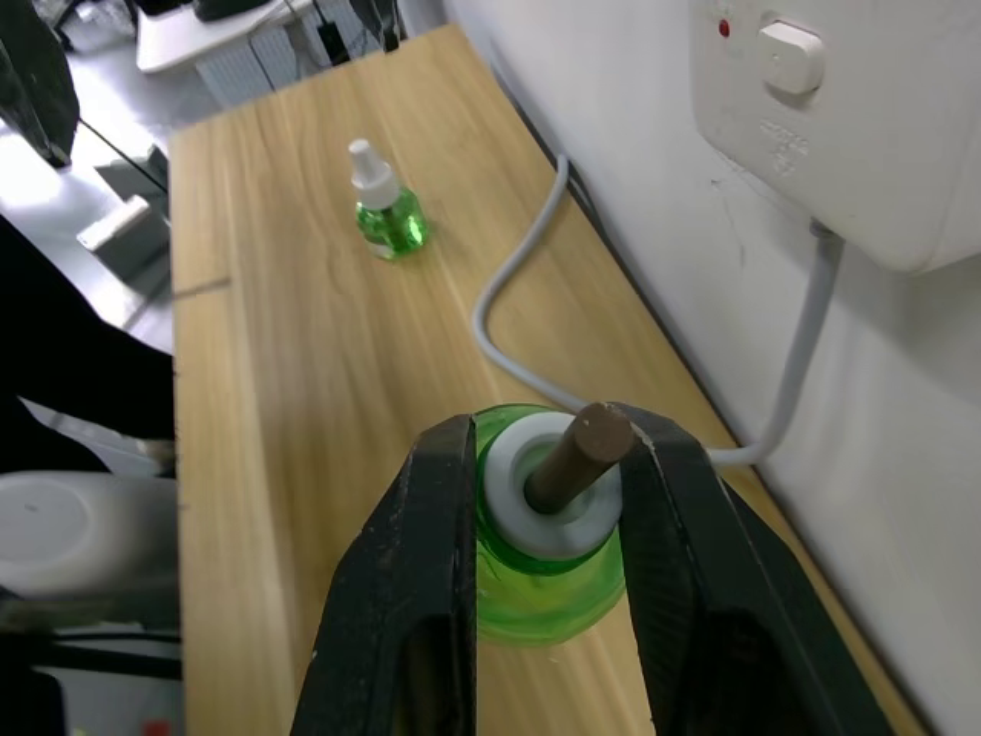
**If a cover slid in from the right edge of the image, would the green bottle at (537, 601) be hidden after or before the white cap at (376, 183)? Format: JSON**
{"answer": "before"}

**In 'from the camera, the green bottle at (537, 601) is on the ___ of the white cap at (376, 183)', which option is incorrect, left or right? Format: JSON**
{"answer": "left"}

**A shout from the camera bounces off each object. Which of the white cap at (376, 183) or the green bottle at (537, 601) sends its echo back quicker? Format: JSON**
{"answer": "the green bottle"}

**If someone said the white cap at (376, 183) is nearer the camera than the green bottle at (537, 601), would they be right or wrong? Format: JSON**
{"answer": "wrong"}

